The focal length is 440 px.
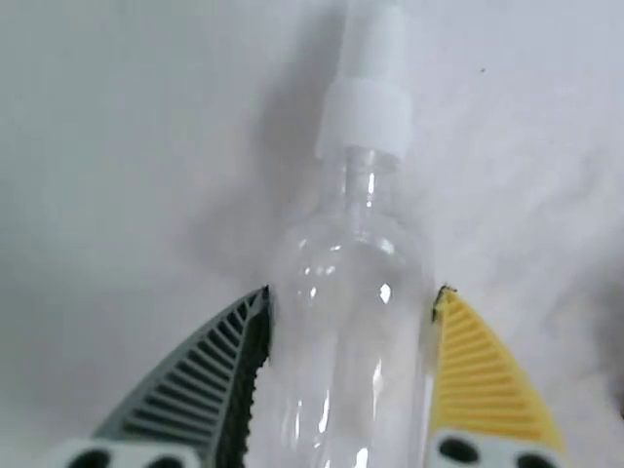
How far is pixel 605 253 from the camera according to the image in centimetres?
12.1

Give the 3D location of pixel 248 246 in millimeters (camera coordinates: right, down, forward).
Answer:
(-15, 4, 118)

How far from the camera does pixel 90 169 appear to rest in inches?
4.41

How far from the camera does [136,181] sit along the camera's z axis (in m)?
0.113

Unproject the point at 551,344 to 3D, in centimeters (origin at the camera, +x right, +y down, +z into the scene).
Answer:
(7.2, 3.3, 13.0)

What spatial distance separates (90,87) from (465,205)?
0.324 ft

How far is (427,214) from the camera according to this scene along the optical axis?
11.7 cm

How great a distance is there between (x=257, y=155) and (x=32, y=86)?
0.056m

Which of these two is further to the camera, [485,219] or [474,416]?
[485,219]

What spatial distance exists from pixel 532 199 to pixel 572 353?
0.050 meters

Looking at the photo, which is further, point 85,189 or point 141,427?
point 85,189

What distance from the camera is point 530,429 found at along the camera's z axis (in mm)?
78

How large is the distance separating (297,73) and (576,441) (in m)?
0.139

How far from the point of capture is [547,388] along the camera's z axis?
134mm

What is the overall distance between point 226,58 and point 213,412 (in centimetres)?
7.9

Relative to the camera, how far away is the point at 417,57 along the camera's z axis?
0.349 ft

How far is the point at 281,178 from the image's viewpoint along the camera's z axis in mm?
113

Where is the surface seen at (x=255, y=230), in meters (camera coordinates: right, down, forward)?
(-0.013, 0.000, 0.117)

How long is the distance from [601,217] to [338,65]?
0.080 meters

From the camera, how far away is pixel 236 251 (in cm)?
11.8
